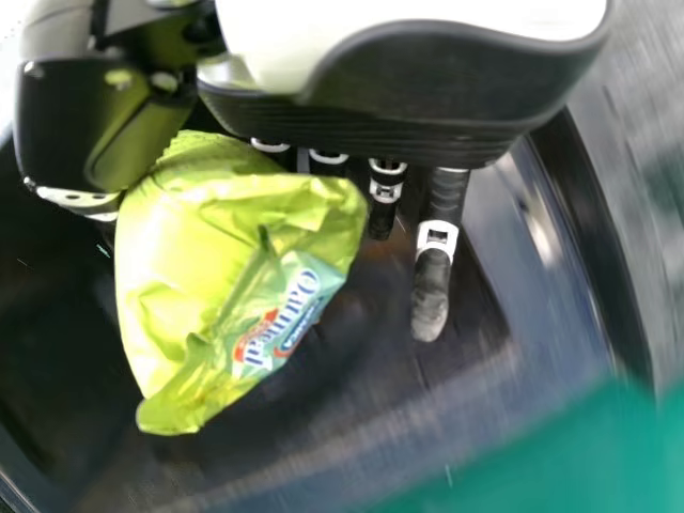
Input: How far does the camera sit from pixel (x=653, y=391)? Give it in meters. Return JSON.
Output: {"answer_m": 0.171}
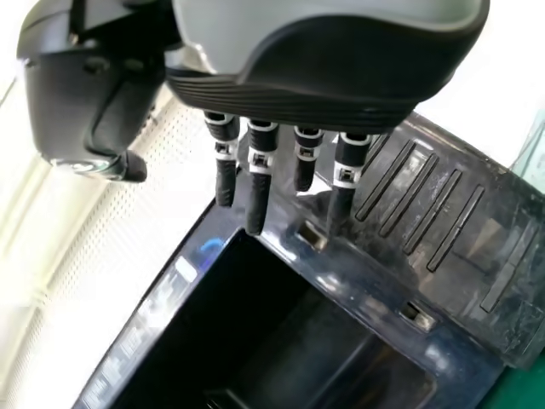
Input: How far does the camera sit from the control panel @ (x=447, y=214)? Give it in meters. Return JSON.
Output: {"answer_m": 0.242}
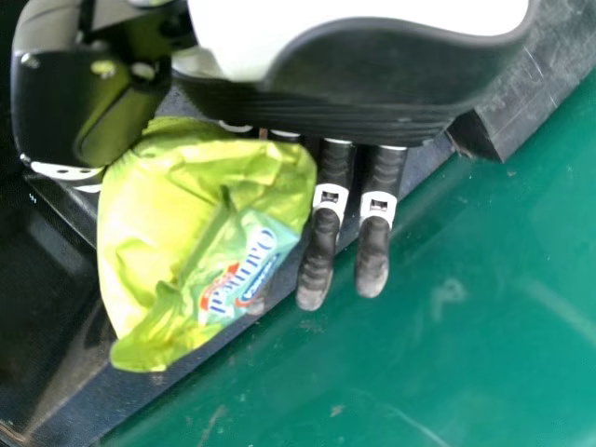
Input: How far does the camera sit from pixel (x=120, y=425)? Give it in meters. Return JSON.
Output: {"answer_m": 0.225}
